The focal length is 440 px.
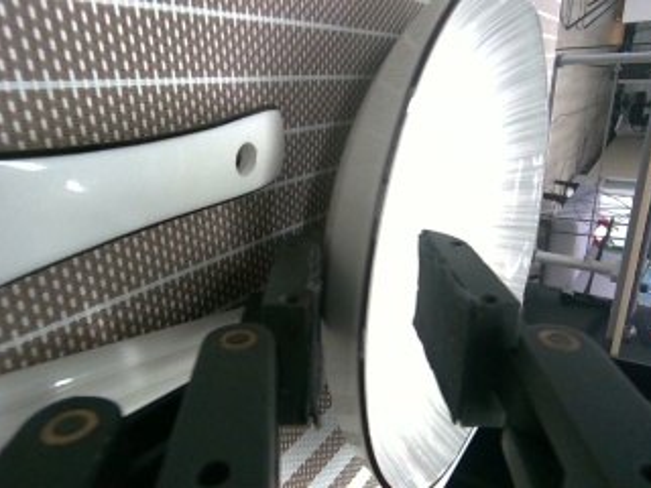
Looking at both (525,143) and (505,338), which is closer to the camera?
(505,338)

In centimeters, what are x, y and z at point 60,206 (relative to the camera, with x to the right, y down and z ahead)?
(-3.6, -0.5, 6.1)

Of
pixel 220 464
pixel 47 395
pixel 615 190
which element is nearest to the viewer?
pixel 220 464

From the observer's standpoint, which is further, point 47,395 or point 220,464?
point 47,395

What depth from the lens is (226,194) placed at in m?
0.09

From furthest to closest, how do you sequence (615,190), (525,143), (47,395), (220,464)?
(615,190) → (525,143) → (47,395) → (220,464)

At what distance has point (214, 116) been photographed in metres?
0.09

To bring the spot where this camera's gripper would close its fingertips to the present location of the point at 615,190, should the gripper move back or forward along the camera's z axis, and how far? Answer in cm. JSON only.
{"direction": "forward", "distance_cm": 280.2}

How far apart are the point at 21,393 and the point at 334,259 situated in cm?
5.5

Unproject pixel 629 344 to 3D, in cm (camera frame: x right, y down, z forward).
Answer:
(94.8, 31.4, 135.6)

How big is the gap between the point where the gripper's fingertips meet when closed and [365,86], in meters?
0.06

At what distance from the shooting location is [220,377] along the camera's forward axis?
6.2cm

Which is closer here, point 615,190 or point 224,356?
point 224,356

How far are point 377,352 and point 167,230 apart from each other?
0.298ft

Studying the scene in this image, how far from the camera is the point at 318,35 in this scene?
0.12 metres

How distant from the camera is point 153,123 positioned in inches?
3.25

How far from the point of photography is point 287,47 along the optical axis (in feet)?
0.35

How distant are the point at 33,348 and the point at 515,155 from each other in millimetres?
204

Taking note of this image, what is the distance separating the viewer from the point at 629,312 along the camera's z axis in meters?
1.32

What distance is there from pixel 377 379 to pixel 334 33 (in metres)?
0.11

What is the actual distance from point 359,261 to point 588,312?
5.681 ft

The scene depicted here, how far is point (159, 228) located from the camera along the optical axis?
88 millimetres

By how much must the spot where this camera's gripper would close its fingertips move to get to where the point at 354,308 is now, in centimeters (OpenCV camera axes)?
(-0.5, 0.5, -3.3)

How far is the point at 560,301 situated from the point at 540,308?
91 millimetres

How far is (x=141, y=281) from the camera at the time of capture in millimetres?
86

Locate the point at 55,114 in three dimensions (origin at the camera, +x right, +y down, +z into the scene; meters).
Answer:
(-0.042, -0.020, 0.069)

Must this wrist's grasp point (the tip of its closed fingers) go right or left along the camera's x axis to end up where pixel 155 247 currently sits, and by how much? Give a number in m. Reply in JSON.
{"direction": "left", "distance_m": 0.044}
